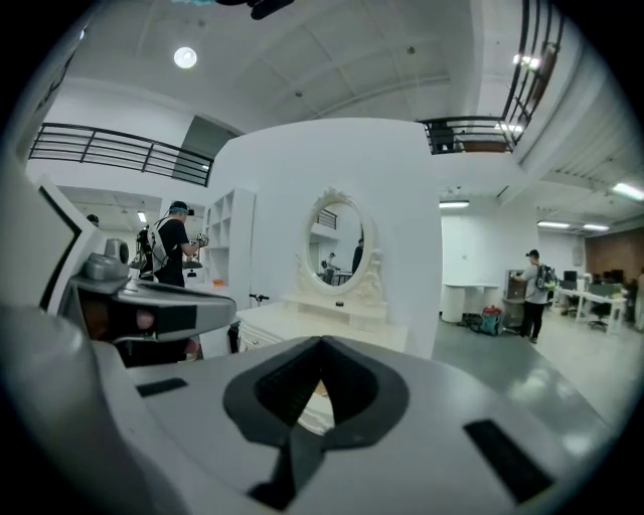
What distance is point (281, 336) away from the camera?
0.67 m

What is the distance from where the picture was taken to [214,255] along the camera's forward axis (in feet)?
5.49

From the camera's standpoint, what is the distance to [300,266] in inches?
43.43

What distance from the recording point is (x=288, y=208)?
3.991ft

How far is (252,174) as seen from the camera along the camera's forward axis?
1563mm

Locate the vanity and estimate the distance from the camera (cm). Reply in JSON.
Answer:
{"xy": [322, 324], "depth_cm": 84.0}

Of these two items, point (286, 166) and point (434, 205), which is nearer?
point (434, 205)

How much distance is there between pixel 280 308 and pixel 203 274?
167.1cm

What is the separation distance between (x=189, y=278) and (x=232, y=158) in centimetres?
204.3

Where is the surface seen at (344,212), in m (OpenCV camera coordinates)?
(0.123, -0.286, 0.957)

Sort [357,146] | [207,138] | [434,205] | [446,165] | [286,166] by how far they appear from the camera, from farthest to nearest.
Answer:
1. [207,138]
2. [446,165]
3. [286,166]
4. [357,146]
5. [434,205]

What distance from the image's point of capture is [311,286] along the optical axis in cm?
105.4

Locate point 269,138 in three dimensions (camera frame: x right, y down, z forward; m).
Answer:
(-0.658, -1.382, 1.439)

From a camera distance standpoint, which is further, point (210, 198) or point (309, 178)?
point (210, 198)

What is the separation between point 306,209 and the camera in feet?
3.65

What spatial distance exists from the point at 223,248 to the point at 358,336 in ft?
5.13

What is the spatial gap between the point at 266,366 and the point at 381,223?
871mm

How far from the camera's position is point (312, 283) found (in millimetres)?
1043
